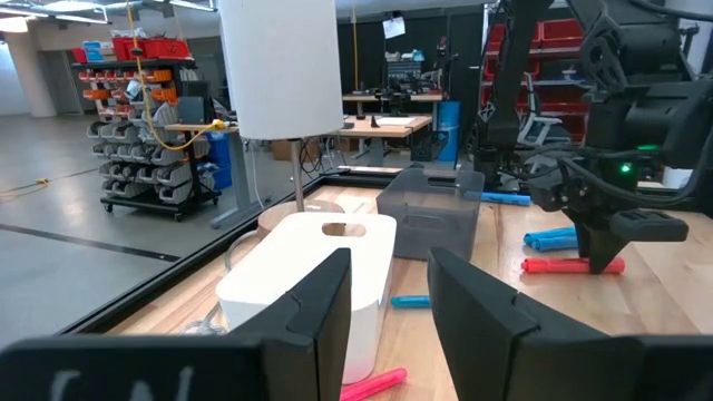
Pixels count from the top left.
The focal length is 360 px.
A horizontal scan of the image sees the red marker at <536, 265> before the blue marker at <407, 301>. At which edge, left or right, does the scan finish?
left

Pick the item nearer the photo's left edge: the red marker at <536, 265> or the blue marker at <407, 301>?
the blue marker

